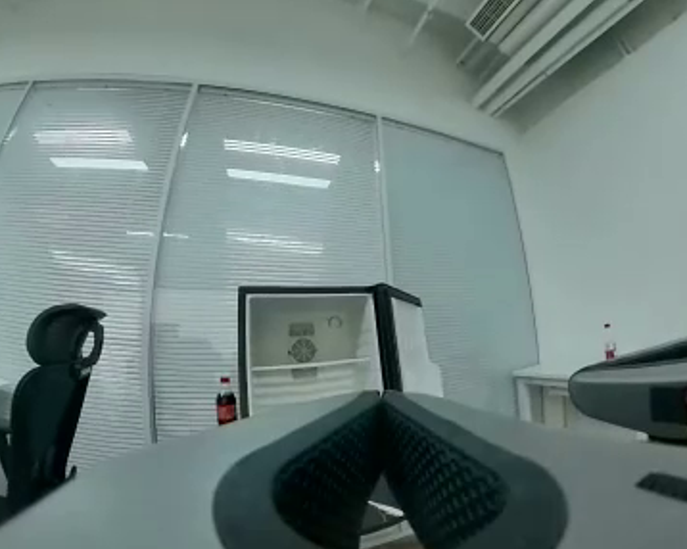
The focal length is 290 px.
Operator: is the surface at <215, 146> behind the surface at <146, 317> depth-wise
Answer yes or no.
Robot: yes
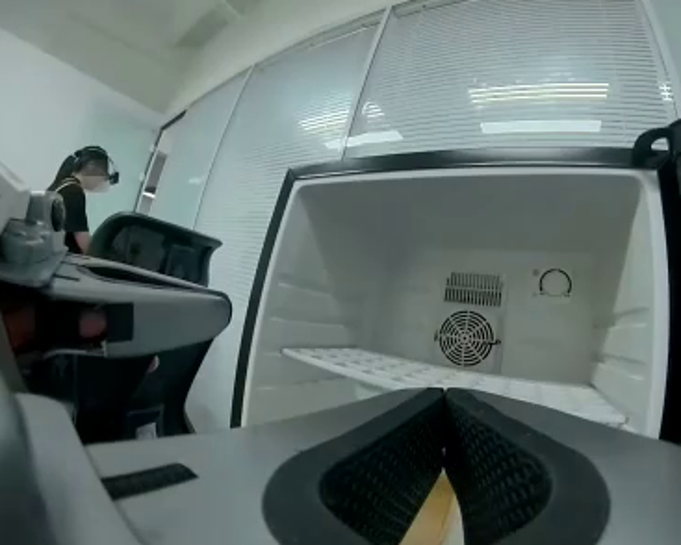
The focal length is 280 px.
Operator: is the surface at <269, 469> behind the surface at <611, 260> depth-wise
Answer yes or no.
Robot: no
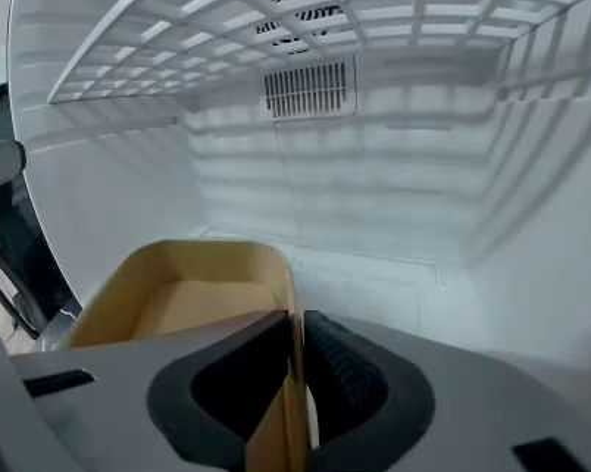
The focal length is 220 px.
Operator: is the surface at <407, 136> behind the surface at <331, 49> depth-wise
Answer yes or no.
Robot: yes
